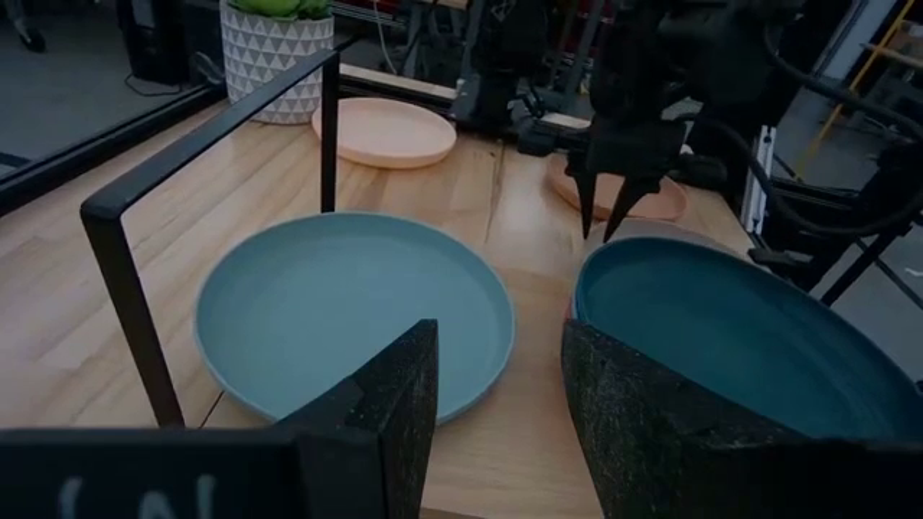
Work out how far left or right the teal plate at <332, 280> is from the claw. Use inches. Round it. 4 in left
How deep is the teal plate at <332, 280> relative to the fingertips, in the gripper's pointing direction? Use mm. 192 mm
